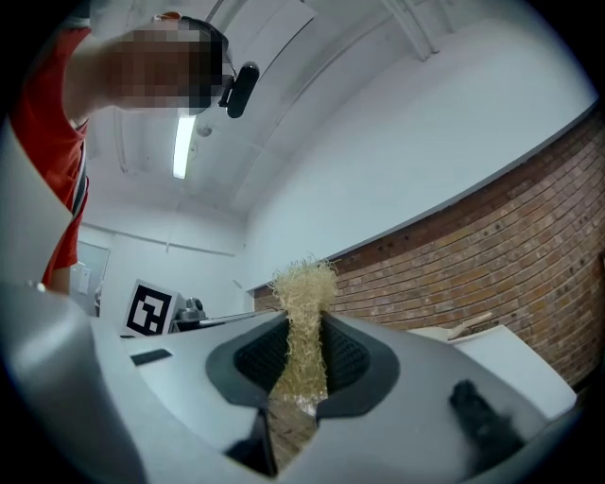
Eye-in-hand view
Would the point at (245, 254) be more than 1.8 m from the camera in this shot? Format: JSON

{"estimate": true}

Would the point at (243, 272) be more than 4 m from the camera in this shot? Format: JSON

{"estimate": false}

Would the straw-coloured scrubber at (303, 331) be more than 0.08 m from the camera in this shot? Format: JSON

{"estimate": true}

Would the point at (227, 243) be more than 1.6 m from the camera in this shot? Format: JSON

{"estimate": true}

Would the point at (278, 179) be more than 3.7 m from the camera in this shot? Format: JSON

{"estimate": false}

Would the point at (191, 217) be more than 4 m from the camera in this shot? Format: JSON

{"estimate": false}

